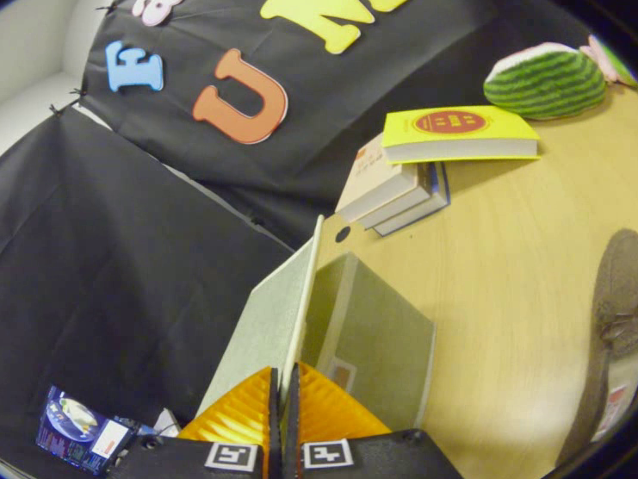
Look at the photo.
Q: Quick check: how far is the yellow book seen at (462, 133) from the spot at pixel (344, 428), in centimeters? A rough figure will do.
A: 48
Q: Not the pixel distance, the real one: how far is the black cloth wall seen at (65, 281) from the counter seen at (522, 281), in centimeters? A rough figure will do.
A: 126
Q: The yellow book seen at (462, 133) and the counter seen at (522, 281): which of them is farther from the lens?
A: yellow book
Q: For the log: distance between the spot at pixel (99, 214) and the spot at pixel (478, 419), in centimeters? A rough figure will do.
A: 126
